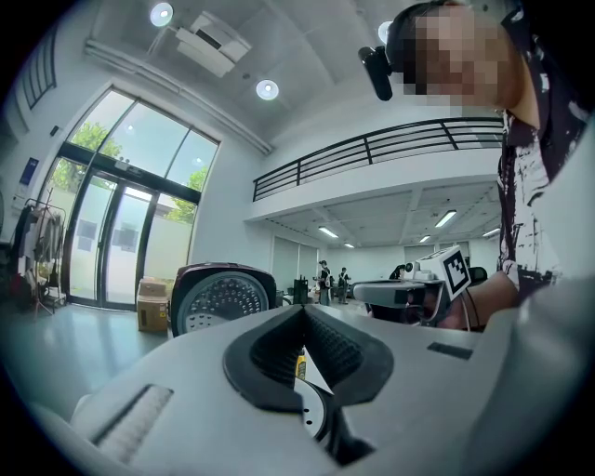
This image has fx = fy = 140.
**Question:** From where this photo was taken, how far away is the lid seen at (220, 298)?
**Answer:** 0.28 m.

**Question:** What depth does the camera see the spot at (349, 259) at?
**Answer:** 6.64 m.

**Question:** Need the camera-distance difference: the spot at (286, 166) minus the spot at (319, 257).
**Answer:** -3.27 m.

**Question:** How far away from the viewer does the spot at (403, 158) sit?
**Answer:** 1.70 m.

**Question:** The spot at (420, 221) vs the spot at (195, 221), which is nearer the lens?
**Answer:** The spot at (195, 221).

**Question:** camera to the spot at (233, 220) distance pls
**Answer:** 3.47 m.

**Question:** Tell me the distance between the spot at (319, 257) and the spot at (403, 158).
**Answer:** 5.45 m.

